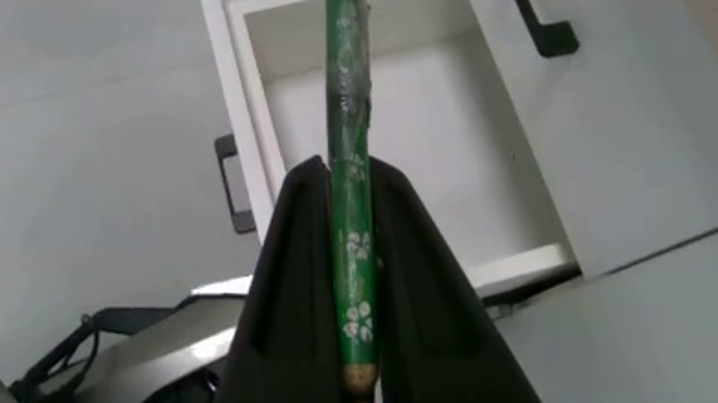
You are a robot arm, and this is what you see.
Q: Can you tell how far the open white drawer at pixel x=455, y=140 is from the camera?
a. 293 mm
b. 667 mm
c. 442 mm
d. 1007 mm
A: b
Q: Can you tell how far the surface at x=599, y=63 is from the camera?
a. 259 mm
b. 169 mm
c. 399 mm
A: c
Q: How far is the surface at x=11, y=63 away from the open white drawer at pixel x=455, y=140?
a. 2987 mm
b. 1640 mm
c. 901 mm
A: c
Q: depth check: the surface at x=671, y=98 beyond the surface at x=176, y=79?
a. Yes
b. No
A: b
